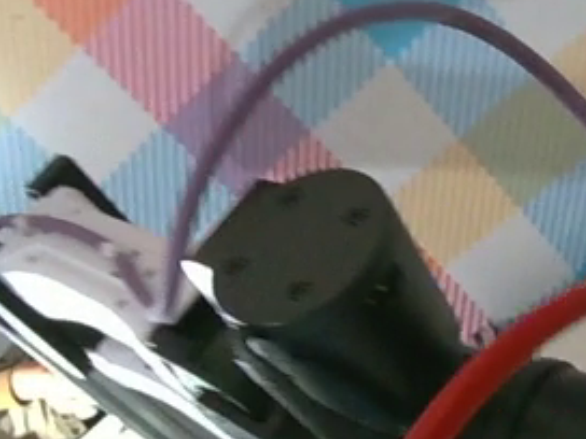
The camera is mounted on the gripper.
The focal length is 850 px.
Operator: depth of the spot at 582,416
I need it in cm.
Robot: 23.5 centimeters
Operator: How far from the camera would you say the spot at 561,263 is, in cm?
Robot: 75.4 centimeters
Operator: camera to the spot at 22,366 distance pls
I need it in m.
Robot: 1.352 meters
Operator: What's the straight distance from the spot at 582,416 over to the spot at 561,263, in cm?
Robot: 54.3 centimeters
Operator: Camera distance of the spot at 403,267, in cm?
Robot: 22.8 centimeters
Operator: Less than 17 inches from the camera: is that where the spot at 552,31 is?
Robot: No
